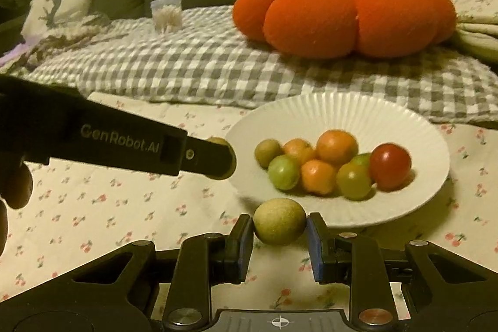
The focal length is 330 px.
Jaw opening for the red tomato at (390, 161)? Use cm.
Roughly 3.5 cm.

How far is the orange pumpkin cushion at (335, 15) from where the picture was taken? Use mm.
Approximately 385 mm.

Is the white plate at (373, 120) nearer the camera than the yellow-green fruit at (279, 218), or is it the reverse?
The nearer one is the yellow-green fruit.

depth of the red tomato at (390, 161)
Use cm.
25.7 cm or so.

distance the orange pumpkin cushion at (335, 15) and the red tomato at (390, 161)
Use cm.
Approximately 21.8 cm.

